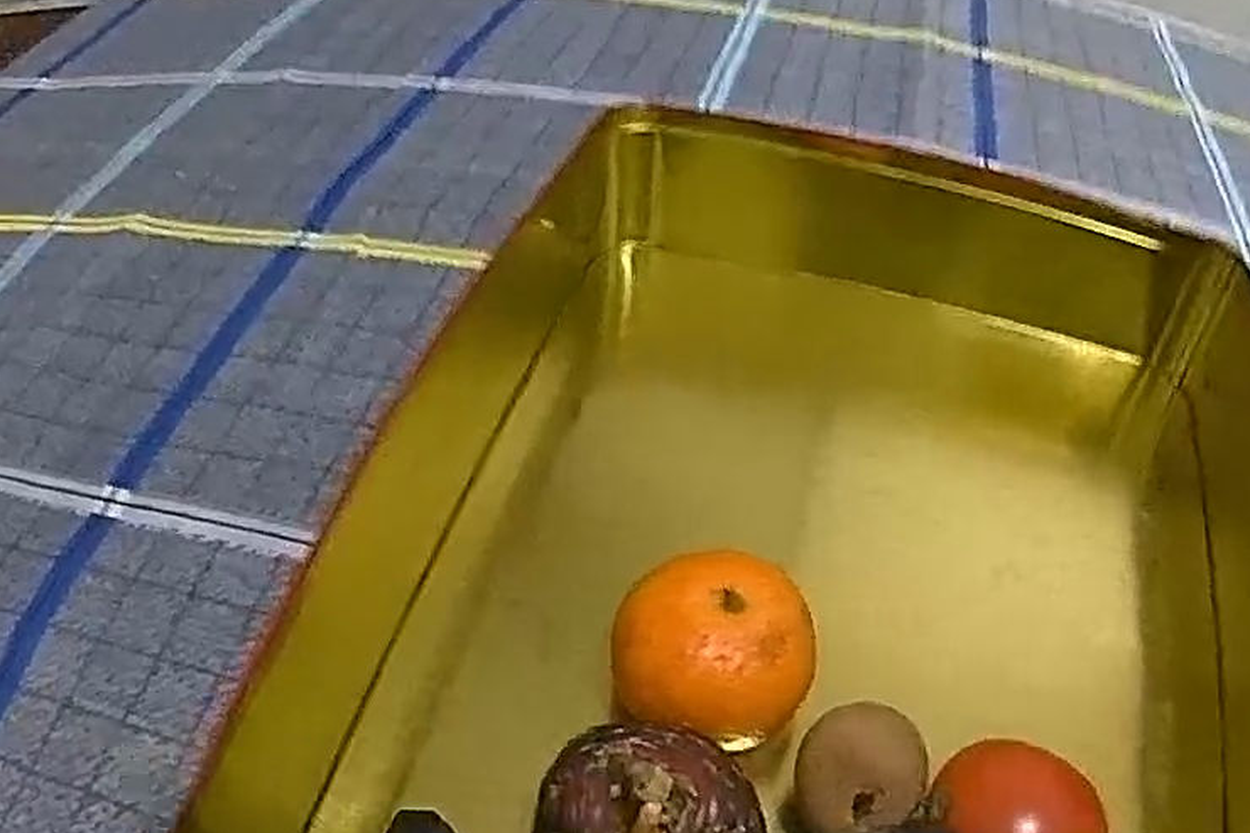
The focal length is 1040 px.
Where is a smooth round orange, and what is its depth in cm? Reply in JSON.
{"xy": [713, 631], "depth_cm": 17.8}
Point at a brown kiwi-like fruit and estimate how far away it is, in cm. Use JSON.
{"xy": [864, 767], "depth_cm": 17.1}
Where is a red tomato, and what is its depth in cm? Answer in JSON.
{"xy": [1004, 798], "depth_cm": 16.1}
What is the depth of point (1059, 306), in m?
0.267
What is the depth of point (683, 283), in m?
0.279
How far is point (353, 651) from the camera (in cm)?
18.3
